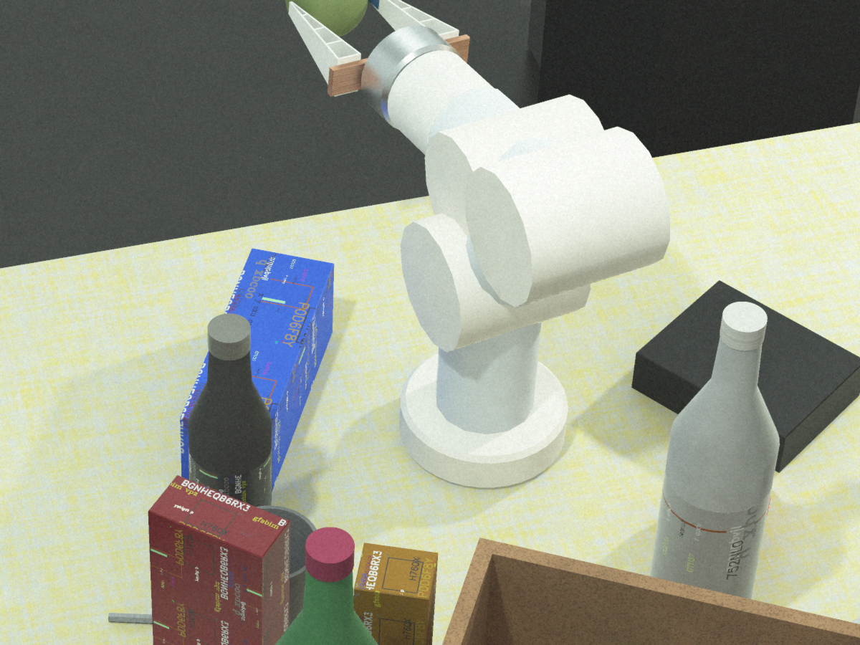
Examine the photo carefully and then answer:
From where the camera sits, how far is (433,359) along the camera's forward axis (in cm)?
220.1

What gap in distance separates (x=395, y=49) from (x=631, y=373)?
1.117 ft

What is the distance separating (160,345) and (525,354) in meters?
0.327

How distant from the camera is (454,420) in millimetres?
2145

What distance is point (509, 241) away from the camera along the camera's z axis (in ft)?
6.224

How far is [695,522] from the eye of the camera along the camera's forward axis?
194.8cm

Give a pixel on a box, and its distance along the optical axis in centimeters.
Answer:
(788,370), 220.2 centimeters

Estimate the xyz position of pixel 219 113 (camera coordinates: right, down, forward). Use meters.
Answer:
(-0.275, -0.273, 3.634)

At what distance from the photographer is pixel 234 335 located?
1927 millimetres

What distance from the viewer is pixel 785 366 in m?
2.205

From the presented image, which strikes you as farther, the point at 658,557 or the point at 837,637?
the point at 658,557

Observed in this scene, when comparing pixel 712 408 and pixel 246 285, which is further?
pixel 246 285

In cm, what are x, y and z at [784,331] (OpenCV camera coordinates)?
(28.5, 0.7, 223.5)

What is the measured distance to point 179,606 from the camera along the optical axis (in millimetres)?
1936

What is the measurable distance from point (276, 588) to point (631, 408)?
0.427 meters

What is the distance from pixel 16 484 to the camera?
2.131m

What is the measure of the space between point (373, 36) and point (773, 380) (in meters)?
1.672
